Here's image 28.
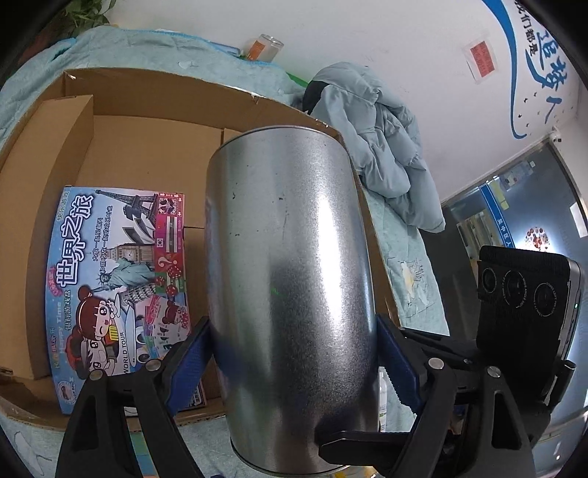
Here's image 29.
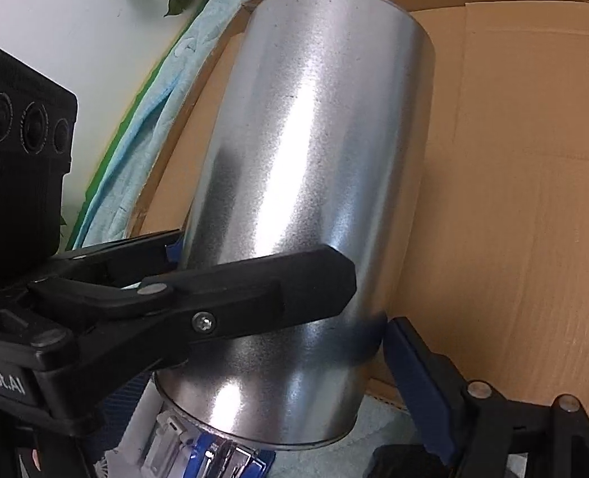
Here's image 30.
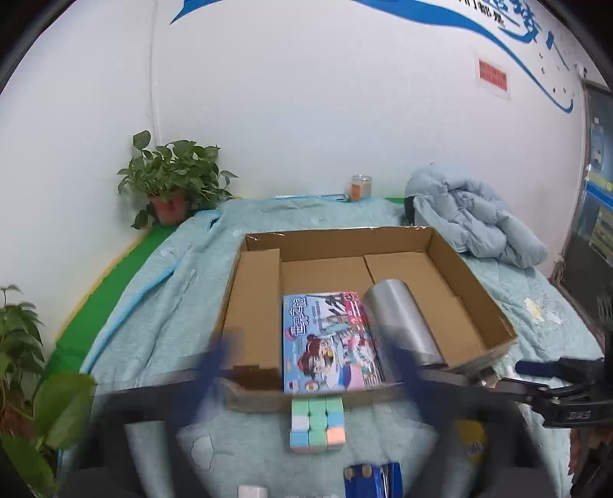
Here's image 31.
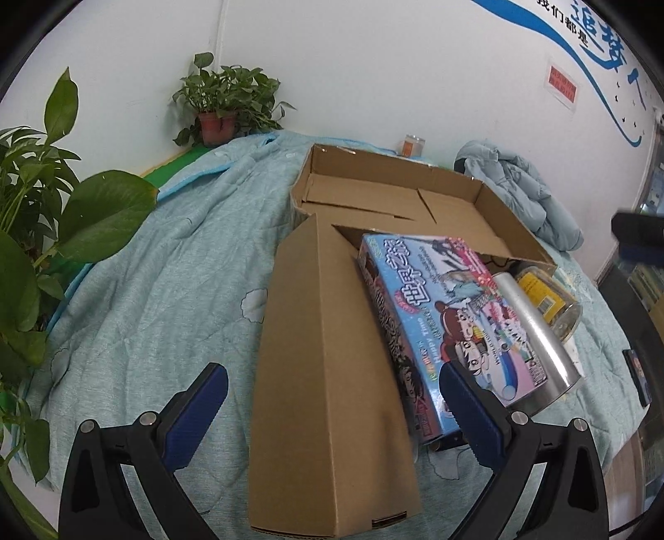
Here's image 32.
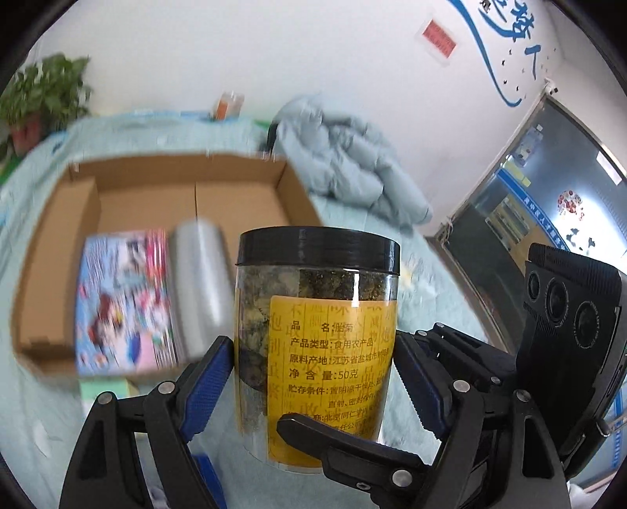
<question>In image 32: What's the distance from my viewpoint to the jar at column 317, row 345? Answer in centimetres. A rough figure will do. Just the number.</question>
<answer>9</answer>
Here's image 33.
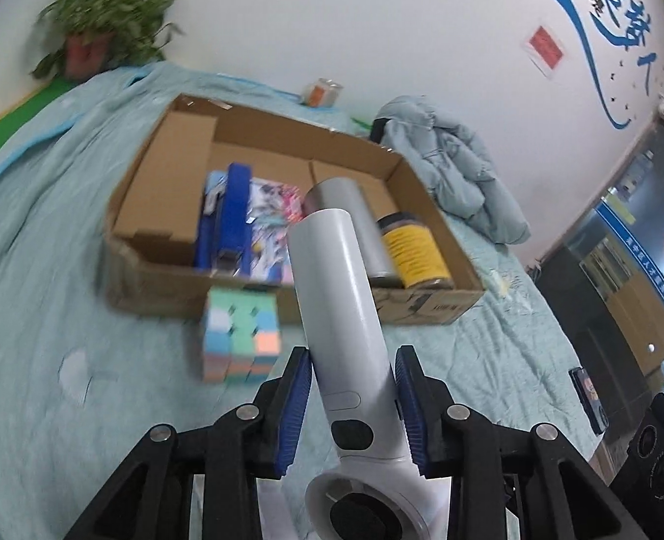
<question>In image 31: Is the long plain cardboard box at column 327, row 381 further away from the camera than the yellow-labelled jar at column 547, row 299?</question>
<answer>No.</answer>
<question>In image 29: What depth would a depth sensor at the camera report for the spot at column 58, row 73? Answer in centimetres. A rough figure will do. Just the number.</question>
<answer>61</answer>
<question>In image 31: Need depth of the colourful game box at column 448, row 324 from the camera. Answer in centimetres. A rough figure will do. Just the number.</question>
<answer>19</answer>
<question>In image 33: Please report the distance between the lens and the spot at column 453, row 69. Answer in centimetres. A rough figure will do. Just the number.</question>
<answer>92</answer>
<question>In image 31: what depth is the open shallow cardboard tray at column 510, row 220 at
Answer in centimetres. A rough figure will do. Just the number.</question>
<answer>47</answer>
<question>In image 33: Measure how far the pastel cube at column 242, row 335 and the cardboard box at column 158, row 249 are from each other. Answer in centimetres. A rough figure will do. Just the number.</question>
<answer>11</answer>
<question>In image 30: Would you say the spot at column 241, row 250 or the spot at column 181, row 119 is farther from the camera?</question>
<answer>spot at column 181, row 119</answer>
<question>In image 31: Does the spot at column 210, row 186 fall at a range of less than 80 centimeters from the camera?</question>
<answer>Yes.</answer>
